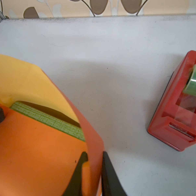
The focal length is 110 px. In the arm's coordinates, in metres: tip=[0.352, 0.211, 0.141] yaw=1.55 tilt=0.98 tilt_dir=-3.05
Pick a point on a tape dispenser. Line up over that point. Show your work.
Tape dispenser: pixel (184, 102)
Spot straight below the gripper: (93, 157)
Offset right in the picture: about 0.136 m
Offset up in the picture: about 0.072 m
Picture right, in the arm's axes = (cos(yaw), sin(yaw)) = (cos(1.55), sin(1.55)) = (0.021, 1.000)
Picture up, in the arm's axes = (-sin(yaw), cos(yaw)) = (-1.000, 0.021)
Move = offset right * picture right + offset up * picture up = 0.136 * (0.021, 1.000) + 0.072 * (-1.000, 0.021) = (-0.069, 0.138) m
Goal = tip + move = (0.352, 0.211) + (-0.069, 0.138) = (0.283, 0.349) m
Distance to move = sqrt((-0.069)^2 + 0.138^2) = 0.154 m
Lined up to begin with (within 0.02 m)? 0.154 >= 0.02, so no
